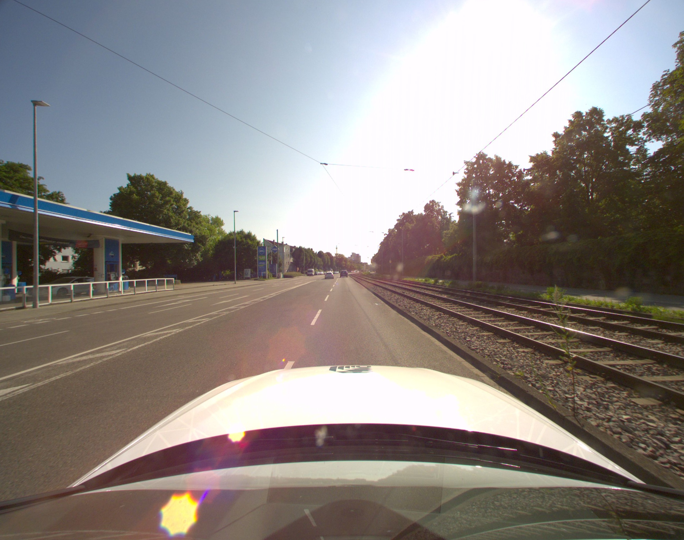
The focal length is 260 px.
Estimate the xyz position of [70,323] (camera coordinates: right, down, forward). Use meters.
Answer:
(-9.59, 1.89, 8.89)

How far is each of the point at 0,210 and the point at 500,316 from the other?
22.4 meters

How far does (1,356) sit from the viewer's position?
16.7ft

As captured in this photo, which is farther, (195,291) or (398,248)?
(398,248)

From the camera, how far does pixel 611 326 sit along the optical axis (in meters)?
6.43

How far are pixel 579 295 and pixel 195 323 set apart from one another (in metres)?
16.1

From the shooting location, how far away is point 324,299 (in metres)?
14.0

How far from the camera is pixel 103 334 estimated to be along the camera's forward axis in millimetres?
6640

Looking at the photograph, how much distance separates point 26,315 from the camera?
11.2 metres

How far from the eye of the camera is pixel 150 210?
3481 centimetres

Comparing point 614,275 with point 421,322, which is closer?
point 421,322

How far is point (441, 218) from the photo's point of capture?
208ft

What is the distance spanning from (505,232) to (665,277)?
50.2ft

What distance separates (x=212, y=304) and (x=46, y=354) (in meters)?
7.81

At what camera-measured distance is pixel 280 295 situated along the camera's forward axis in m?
16.6

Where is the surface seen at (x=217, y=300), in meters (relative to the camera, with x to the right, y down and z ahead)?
(-7.46, 1.85, 14.79)

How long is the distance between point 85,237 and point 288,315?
23847mm

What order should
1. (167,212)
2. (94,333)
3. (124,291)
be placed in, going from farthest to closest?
1. (167,212)
2. (124,291)
3. (94,333)

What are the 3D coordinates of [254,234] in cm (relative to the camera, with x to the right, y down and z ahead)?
(-2195, -791, 6105)

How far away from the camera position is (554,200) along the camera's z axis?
2352 cm

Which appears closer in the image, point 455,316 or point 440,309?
point 455,316

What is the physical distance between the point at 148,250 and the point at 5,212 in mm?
27266

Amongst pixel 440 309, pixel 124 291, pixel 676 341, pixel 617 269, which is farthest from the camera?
pixel 124 291
